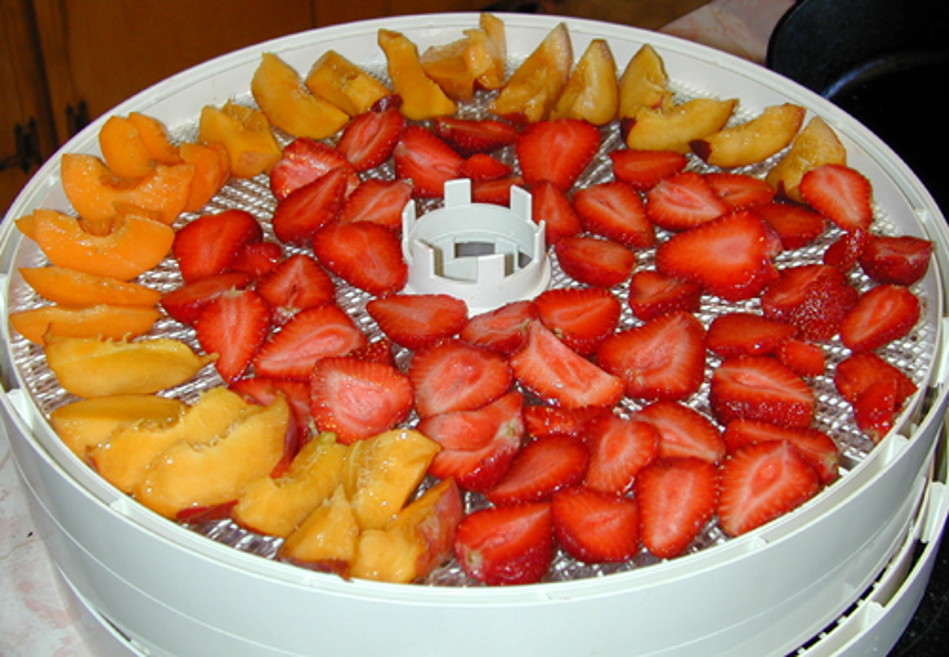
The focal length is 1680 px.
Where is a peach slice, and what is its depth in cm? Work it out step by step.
Location: (122, 365)
Endpoints: (46, 361), (213, 361)
Span in pixels = 213 - 46 = 167 px
True span ≈ 6.1 cm
Depth = focal length * true span / span in pixels = 1680 * 6.1 / 167 = 61.4 cm
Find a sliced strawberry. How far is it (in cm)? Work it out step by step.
Location: (562, 373)
Endpoints: (521, 350), (617, 401)
Span in pixels = sqrt((617 - 521)^2 + (401 - 350)^2) = 109 px
True span ≈ 4.0 cm
Depth = focal length * true span / span in pixels = 1680 * 4.0 / 109 = 61.7 cm
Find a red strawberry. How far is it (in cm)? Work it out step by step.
Location: (722, 257)
Endpoints: (655, 257), (769, 255)
Span in pixels = sqrt((769 - 655)^2 + (257 - 255)^2) = 114 px
True span ≈ 4.5 cm
Depth = focal length * true span / span in pixels = 1680 * 4.5 / 114 = 66.3 cm
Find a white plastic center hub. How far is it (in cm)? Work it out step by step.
Location: (475, 249)
Endpoints: (403, 238), (549, 262)
Span in pixels = sqrt((549 - 403)^2 + (262 - 238)^2) = 148 px
True span ≈ 5.9 cm
Depth = focal length * true span / span in pixels = 1680 * 5.9 / 148 = 67.0 cm
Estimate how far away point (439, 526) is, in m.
0.557
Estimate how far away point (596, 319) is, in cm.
63.6
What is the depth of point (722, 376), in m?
0.613
